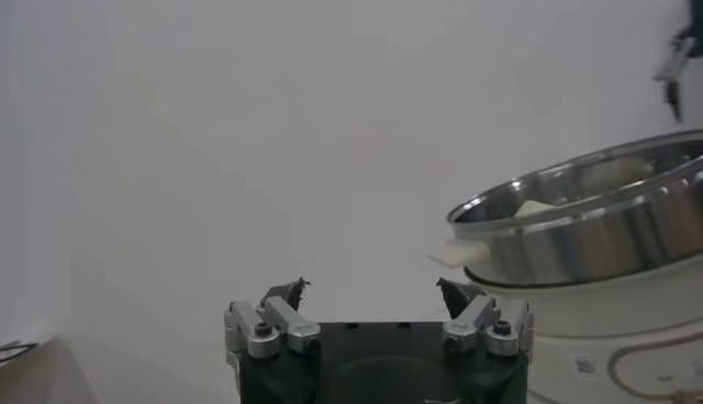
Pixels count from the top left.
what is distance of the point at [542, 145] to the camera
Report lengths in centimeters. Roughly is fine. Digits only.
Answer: 78
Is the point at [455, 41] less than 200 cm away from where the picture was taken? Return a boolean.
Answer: true
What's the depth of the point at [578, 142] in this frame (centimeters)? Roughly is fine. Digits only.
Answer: 80
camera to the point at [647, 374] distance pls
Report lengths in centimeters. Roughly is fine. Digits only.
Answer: 29
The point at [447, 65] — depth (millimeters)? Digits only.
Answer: 722
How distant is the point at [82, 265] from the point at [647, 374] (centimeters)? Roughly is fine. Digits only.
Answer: 74
